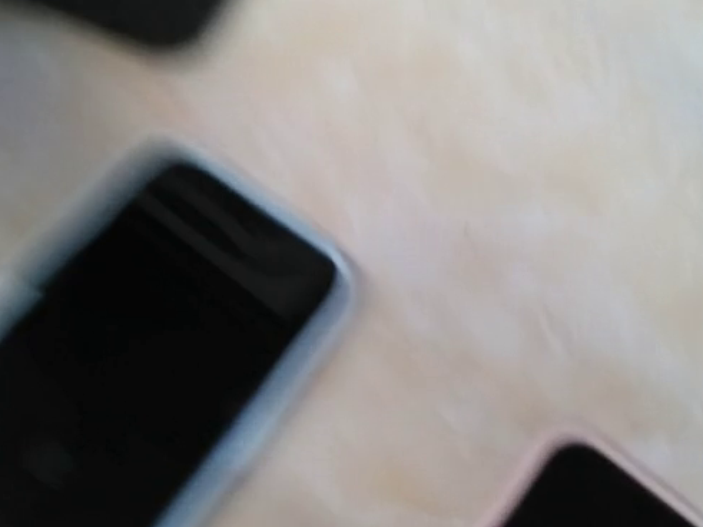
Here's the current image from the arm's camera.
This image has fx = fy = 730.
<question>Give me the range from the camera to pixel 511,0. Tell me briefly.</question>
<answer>Around 28.6 centimetres.</answer>
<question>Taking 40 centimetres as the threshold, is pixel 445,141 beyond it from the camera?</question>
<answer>No</answer>
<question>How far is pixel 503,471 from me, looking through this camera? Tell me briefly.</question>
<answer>I'd estimate 20.8 centimetres.</answer>
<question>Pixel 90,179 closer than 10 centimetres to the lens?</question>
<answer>No</answer>
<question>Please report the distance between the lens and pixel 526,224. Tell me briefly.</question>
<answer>About 24.3 centimetres.</answer>
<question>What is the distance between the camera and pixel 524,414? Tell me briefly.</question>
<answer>I'd estimate 21.6 centimetres.</answer>
